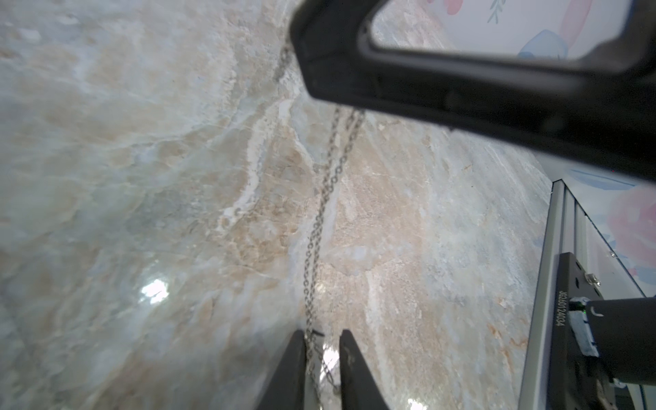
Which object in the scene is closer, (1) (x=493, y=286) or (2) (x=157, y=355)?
(2) (x=157, y=355)

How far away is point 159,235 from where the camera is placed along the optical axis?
0.089m

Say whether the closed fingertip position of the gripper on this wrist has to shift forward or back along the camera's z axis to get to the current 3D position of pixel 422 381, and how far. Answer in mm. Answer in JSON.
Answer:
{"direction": "forward", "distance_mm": 28}

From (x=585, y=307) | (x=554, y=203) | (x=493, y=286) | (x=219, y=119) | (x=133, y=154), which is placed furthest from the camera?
(x=554, y=203)

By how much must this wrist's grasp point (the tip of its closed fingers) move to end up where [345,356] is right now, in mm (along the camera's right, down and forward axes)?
(7, -4, -18)

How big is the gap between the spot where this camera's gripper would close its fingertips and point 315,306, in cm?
1.6

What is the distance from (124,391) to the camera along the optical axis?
70mm

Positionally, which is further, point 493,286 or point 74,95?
point 493,286

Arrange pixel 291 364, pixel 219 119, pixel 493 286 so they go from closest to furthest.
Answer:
pixel 291 364 → pixel 219 119 → pixel 493 286

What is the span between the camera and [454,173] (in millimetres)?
223

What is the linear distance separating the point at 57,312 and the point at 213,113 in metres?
0.093

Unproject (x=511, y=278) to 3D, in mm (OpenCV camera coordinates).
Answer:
(170, 59, 206)

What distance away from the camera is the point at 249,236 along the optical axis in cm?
10.5

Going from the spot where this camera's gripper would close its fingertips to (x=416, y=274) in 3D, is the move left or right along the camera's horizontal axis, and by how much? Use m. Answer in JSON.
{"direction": "right", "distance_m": 0.061}

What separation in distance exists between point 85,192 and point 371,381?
11.4 cm

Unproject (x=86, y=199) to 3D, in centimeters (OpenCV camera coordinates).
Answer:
(-8.5, -0.3, 8.2)

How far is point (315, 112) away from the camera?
15.6cm

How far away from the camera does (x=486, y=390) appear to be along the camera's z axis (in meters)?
0.143

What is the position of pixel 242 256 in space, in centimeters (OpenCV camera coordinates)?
(-3.5, 2.0, 10.1)

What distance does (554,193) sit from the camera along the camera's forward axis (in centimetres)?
37.0

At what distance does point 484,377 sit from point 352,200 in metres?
0.136

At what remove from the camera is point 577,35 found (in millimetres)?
336

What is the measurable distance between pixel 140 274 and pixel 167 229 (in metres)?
0.017

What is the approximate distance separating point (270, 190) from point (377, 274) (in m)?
0.076

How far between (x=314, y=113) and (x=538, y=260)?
28.2 centimetres

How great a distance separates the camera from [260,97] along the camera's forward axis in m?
0.138

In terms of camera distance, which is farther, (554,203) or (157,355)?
(554,203)
